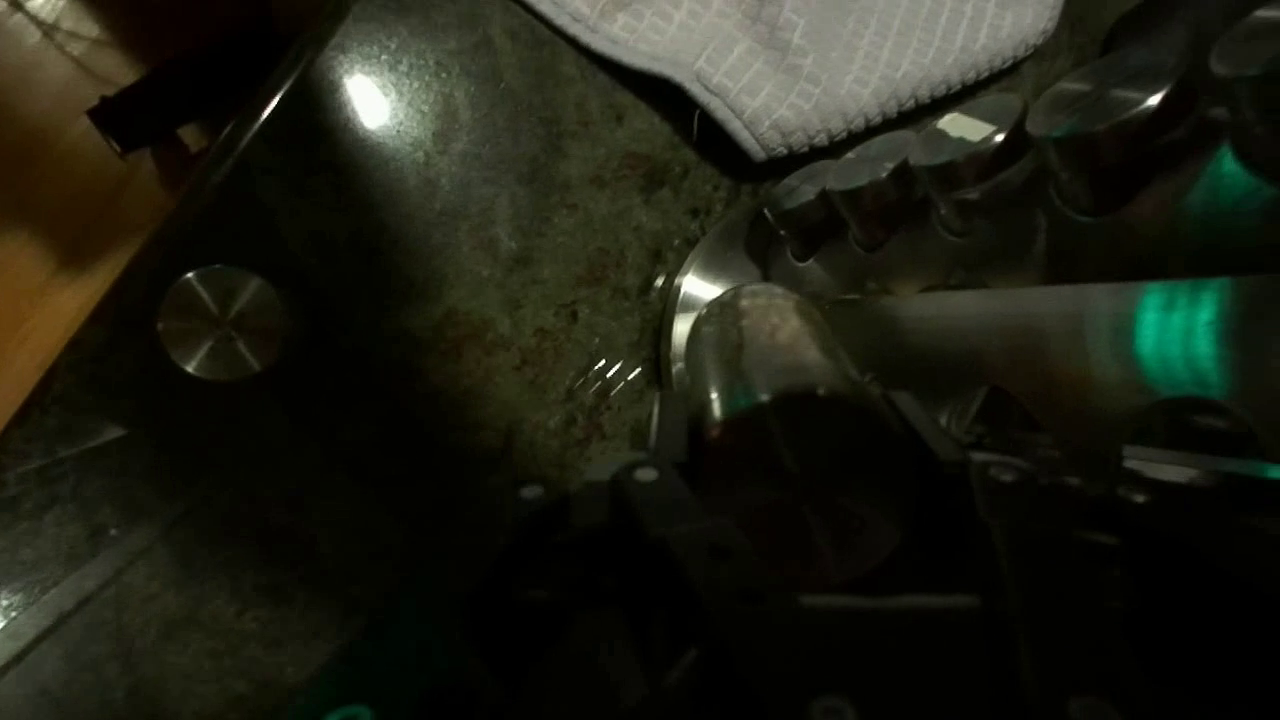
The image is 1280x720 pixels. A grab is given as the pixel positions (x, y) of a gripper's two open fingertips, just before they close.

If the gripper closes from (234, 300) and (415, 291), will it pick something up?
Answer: No

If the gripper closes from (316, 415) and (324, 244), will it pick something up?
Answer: No

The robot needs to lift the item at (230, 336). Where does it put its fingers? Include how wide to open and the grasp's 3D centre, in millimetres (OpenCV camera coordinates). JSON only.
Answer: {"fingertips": [[230, 404], [250, 248]], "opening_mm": 66, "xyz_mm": [-169, -15, 307]}

